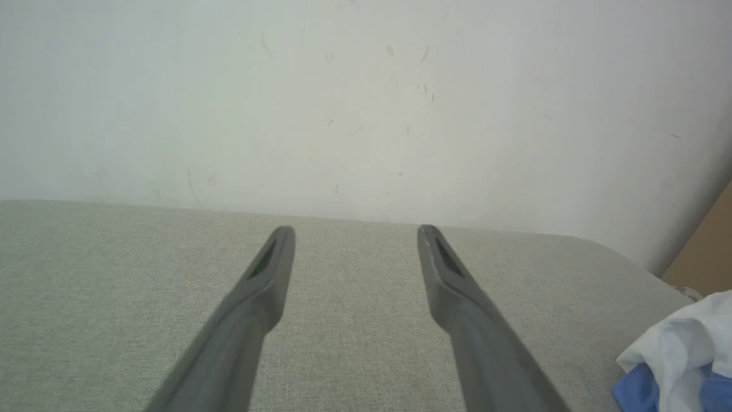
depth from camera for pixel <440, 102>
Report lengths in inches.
Its depth is about 21.3 in.
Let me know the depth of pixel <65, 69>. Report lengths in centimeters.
The camera is 42.2 cm from pixel <65, 69>.
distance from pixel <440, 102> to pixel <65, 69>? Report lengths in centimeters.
It's about 57.4 cm.
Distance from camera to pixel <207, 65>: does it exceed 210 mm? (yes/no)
Yes.
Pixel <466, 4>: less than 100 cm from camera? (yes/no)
Yes.
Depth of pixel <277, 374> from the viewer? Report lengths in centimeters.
Its depth is about 24.2 cm.
